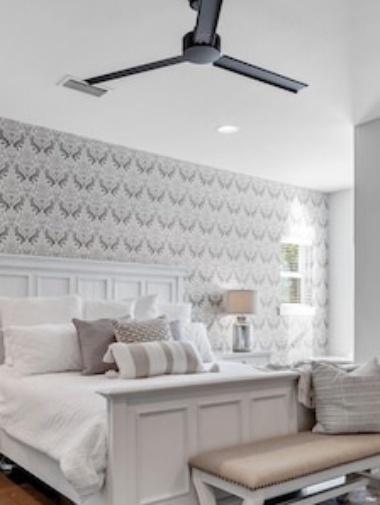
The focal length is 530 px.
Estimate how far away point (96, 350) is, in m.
3.447
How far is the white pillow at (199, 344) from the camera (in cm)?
413.7
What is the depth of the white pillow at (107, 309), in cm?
407.4
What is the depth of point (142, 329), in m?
3.533
